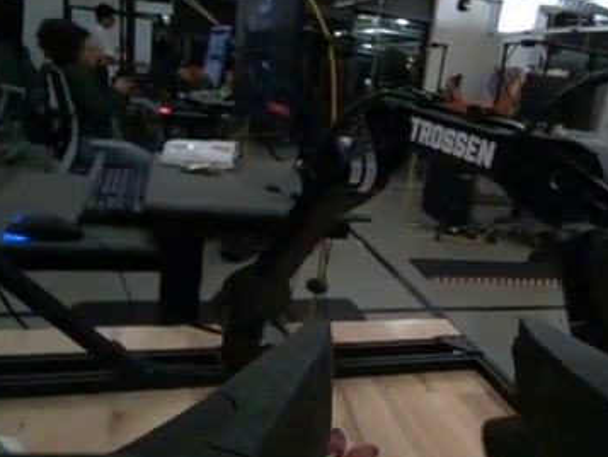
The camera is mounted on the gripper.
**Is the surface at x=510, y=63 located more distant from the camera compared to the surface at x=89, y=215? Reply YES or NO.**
YES

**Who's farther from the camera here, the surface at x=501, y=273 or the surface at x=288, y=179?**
the surface at x=501, y=273

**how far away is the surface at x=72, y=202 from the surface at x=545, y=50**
529 centimeters

